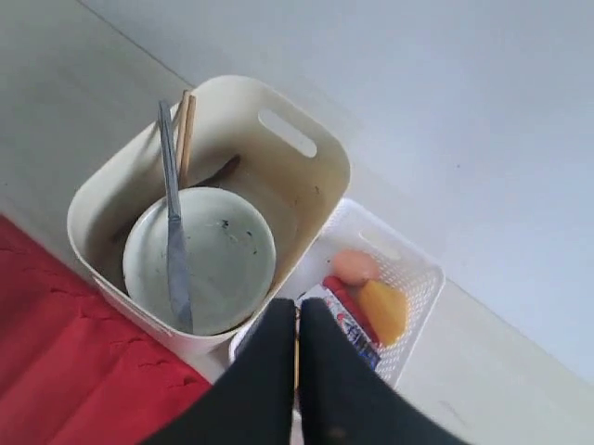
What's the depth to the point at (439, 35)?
0.374 m
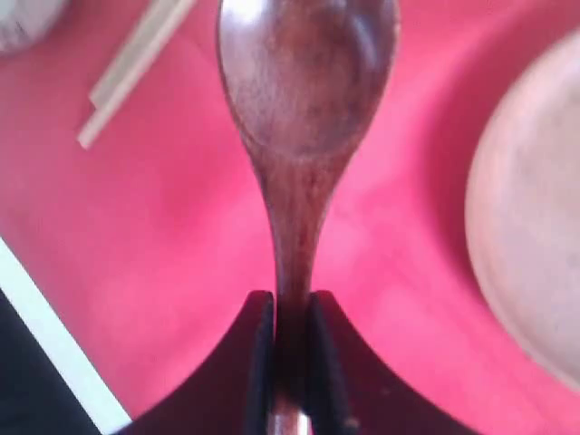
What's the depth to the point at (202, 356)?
0.225 m
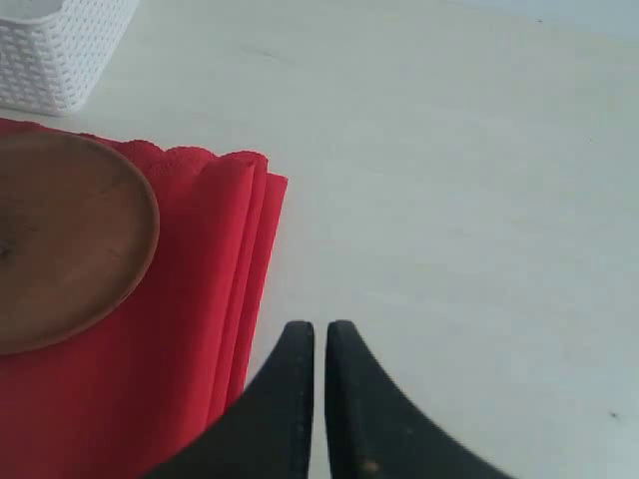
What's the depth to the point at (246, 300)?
0.294 m
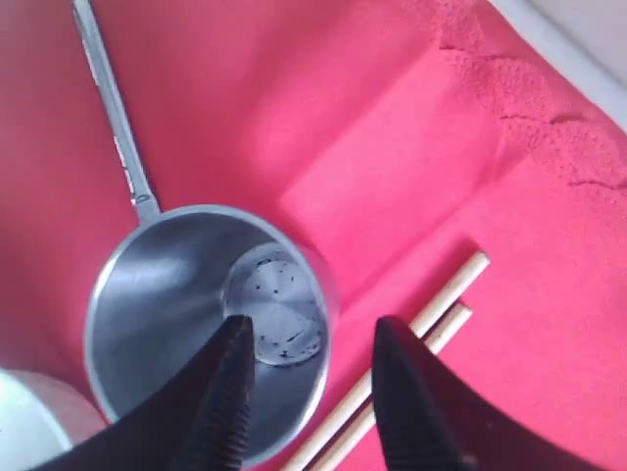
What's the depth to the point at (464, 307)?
0.196 m
